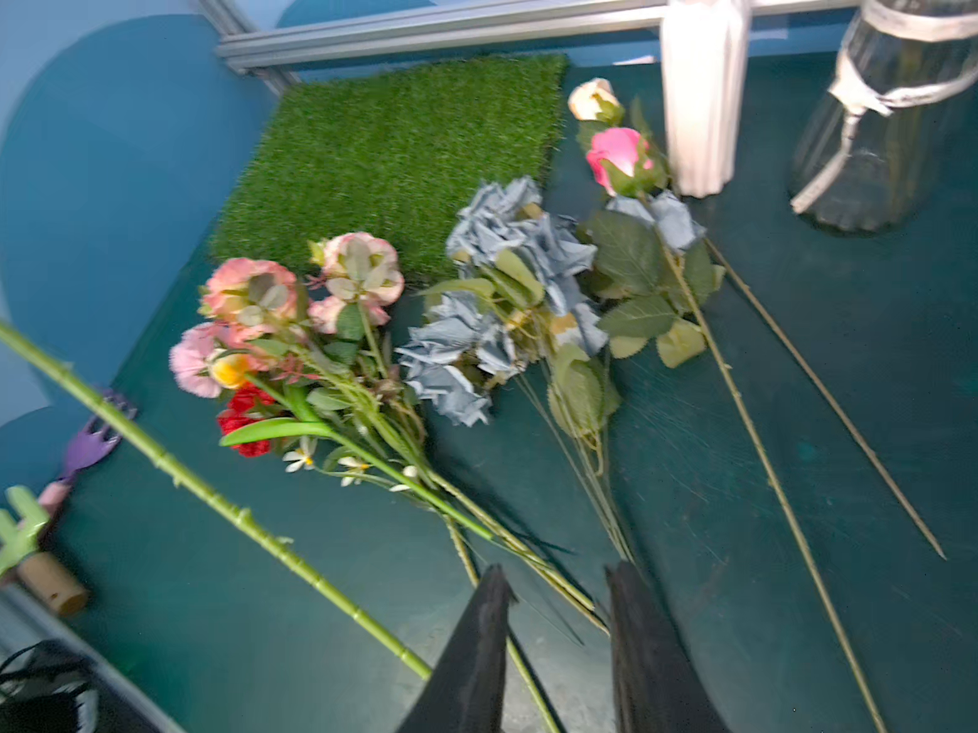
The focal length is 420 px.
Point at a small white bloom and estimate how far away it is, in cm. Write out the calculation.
Position in the image: (594, 90)
Opposite edges: (570, 111), (611, 90)
Size in pixels = √((611 - 570)² + (111 - 90)²) = 46 px
True size ≈ 4.6 cm
Distance = focal length × true size / size in pixels = 420 × 4.6 / 46 = 42.0 cm
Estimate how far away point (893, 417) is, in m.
0.292
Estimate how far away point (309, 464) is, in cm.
41.4
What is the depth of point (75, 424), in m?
0.538
